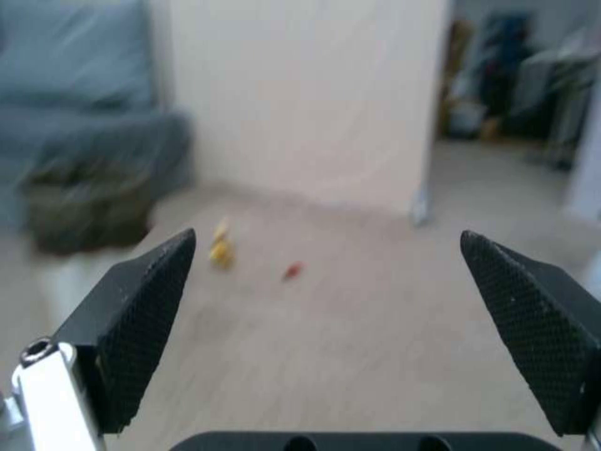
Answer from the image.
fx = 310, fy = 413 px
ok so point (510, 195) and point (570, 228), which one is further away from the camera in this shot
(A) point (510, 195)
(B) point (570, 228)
A
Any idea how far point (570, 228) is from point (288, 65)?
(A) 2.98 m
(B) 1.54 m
B
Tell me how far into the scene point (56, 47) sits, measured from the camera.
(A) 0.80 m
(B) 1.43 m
B
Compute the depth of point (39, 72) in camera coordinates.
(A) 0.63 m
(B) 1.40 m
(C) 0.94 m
B
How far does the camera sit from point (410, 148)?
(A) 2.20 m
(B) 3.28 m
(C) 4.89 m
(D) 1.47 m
D
